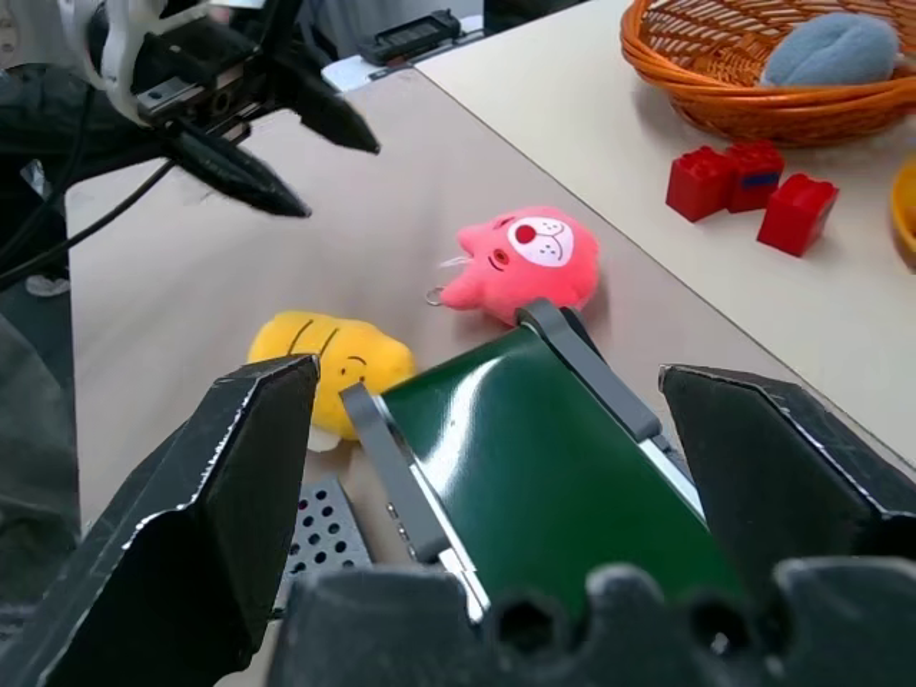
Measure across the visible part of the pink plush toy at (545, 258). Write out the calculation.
Physical size ≈ 9.3 cm
Opposite edges: (449, 283), (598, 245)
Size in pixels = √((598 − 449)² + (283 − 245)²) = 154 px
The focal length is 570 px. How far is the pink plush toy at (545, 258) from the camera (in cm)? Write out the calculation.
Distance = focal length × physical size ÷ size in pixels = 570 × 9.3 ÷ 154 = 34.4 cm
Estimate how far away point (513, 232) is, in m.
0.333
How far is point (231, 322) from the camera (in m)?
0.396
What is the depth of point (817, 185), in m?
0.351
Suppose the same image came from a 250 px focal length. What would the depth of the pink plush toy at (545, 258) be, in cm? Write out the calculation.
Distance = focal length × physical size ÷ size in pixels = 250 × 9.3 ÷ 154 = 15.1 cm
